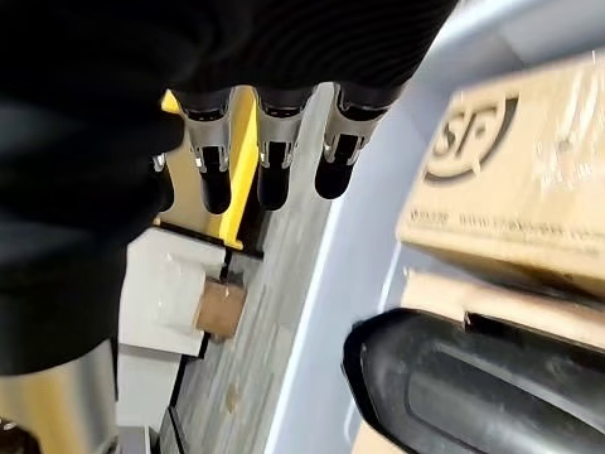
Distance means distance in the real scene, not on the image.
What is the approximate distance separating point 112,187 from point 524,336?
322 mm

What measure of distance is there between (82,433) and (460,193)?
0.330 meters

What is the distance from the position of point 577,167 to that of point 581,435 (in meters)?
0.167

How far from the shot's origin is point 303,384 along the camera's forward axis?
41.7 cm

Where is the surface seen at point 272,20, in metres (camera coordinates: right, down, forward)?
(-0.006, -0.036, 0.074)

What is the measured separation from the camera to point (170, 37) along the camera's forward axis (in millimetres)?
55

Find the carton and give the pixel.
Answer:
(547, 189)

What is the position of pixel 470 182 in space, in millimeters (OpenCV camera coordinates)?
(130, -33, 338)

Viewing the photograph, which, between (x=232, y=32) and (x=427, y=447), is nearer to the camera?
(x=232, y=32)

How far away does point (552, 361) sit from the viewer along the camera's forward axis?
11.20 inches

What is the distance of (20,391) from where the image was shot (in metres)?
0.055

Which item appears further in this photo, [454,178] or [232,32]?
[454,178]

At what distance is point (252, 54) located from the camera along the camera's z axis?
0.082m

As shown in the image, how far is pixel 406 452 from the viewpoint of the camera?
337mm

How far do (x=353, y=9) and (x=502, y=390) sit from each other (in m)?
0.305

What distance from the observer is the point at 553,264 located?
26.8 centimetres

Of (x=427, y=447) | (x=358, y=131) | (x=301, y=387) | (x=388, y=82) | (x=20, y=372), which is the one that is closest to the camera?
(x=20, y=372)

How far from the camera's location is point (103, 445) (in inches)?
2.73
